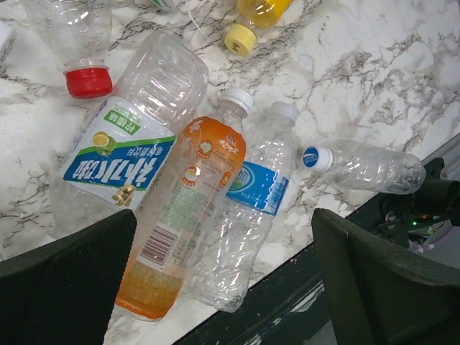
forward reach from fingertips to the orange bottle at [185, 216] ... 0.061 meters
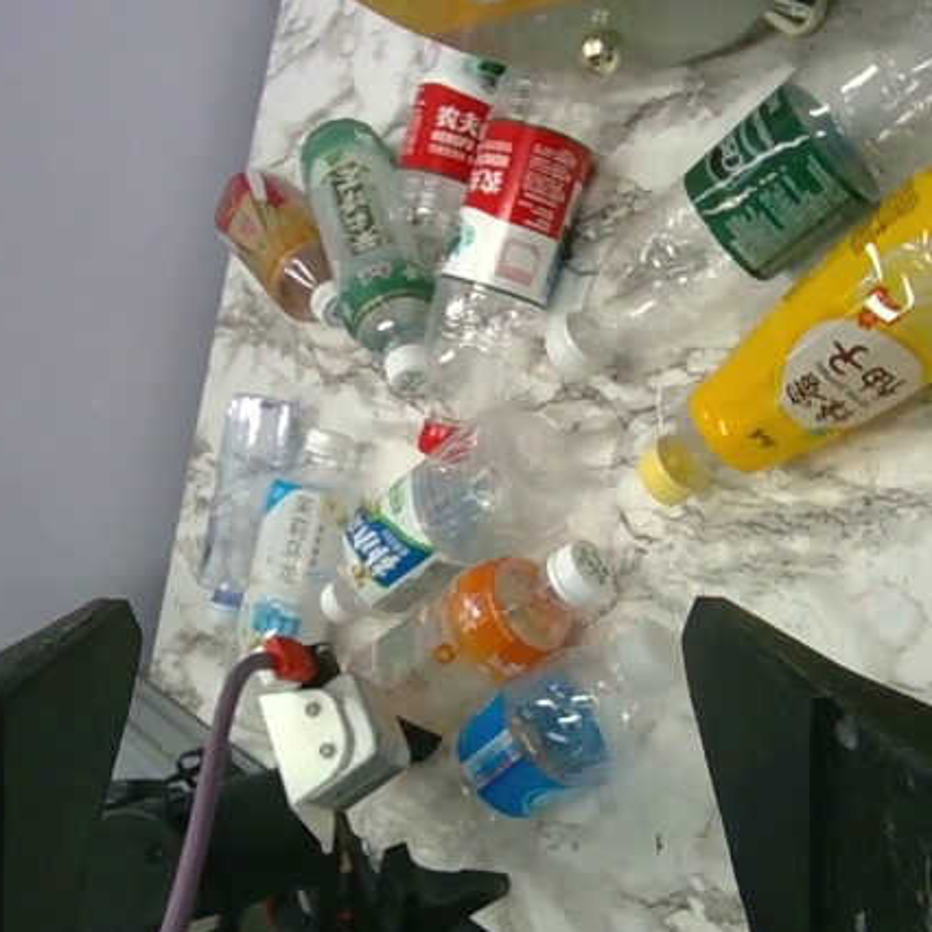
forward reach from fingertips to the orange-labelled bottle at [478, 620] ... 0.176 meters
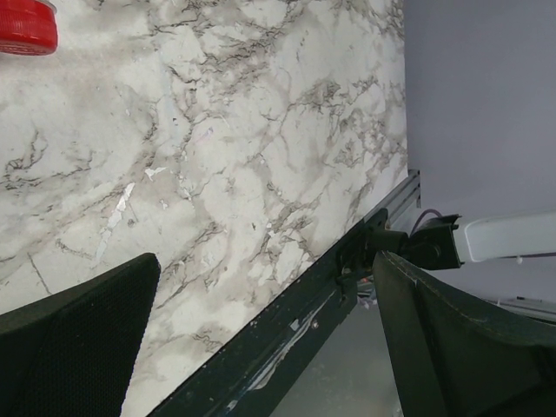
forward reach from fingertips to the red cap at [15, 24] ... 0.082 meters
